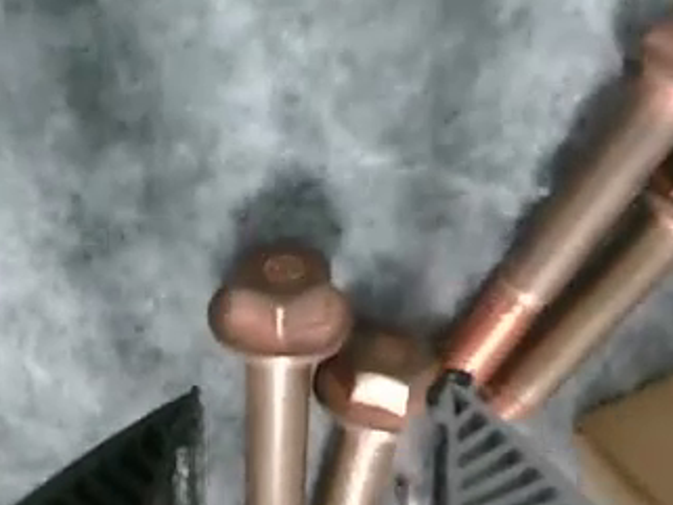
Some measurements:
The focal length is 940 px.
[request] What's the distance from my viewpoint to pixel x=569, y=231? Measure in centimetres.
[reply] It's about 14.6cm away.
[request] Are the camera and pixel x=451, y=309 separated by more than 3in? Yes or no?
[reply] Yes
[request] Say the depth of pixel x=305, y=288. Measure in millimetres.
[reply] Approximately 130mm.
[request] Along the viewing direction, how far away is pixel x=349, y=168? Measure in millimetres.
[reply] Its depth is about 136mm.
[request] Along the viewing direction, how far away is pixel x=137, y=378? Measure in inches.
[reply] The depth is 5.4in.
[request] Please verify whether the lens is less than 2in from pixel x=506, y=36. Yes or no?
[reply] No
